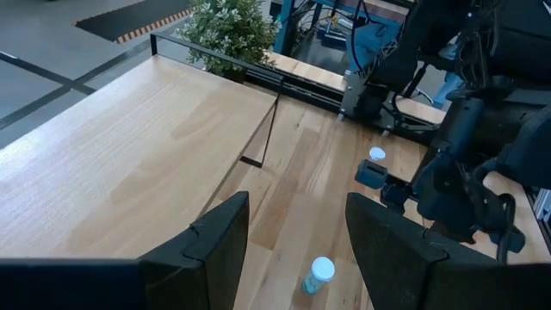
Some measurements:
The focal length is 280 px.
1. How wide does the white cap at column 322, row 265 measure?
2.7 centimetres.
